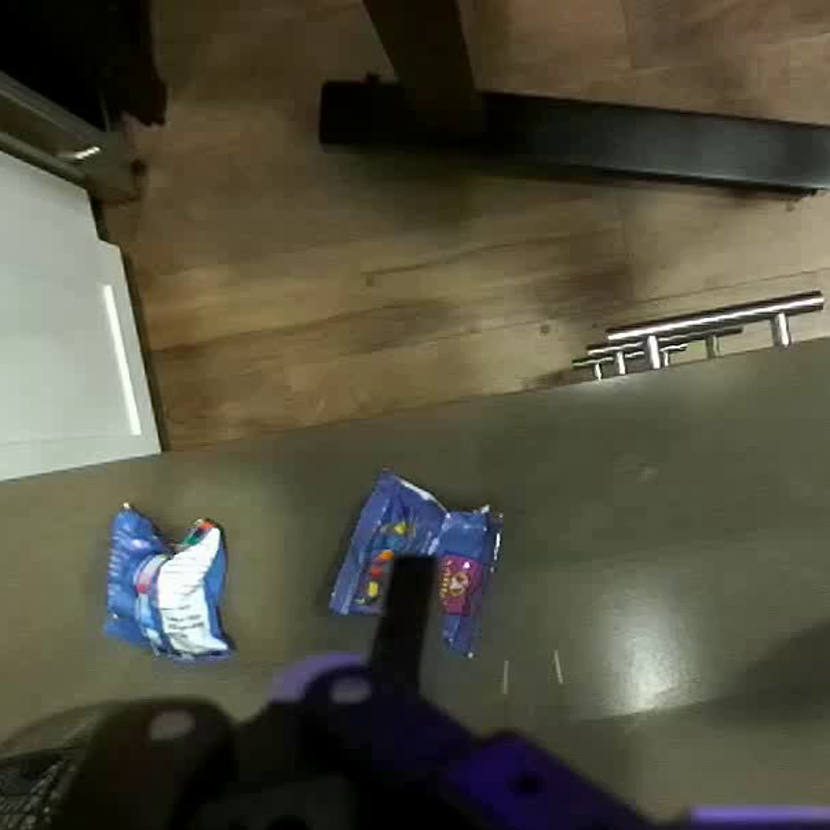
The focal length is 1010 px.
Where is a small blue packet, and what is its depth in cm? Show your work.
Position in the image: (168, 580)
Opposite edges: (108, 579), (222, 589)
Span in the image = √((222 - 108)² + (589 - 579)²) = 114 px
True span ≈ 5.1 cm
Distance = focal length · true span / span in the image = 1010 · 5.1 / 114 = 45.2 cm
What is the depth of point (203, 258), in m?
1.356
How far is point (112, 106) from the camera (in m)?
1.250
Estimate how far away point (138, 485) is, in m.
0.474
